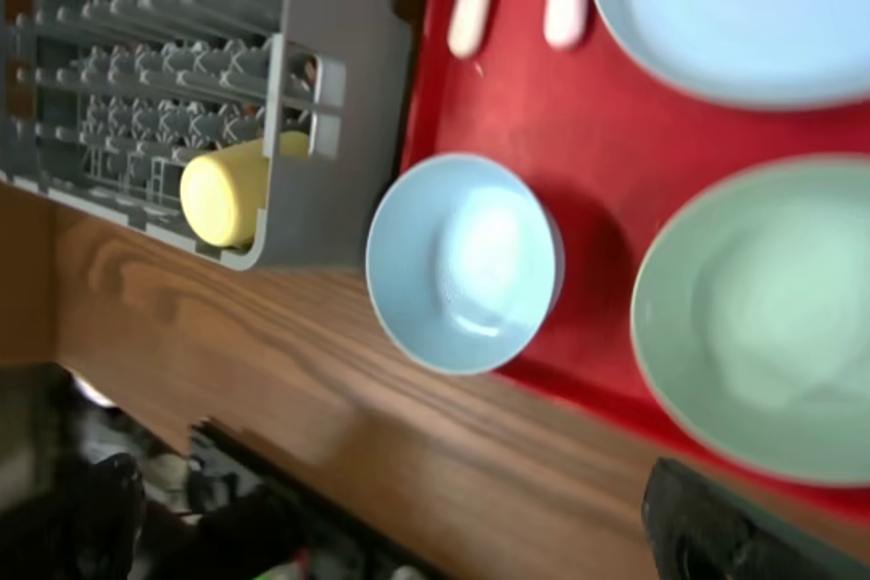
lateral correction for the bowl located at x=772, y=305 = right
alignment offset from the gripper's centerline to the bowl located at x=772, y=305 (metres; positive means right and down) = [0.171, 0.033]
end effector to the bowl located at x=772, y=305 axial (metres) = 0.140
